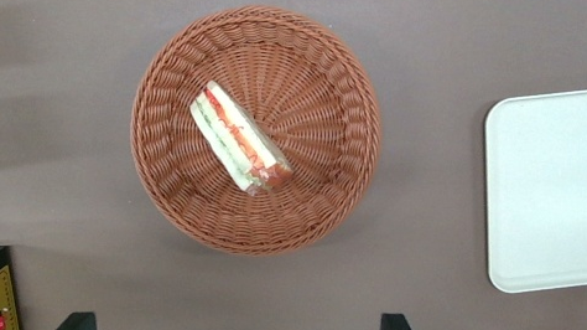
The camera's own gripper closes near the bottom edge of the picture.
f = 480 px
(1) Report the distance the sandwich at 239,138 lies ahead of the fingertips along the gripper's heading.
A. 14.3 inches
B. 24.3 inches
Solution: A
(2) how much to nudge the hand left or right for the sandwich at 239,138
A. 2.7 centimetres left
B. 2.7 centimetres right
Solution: A
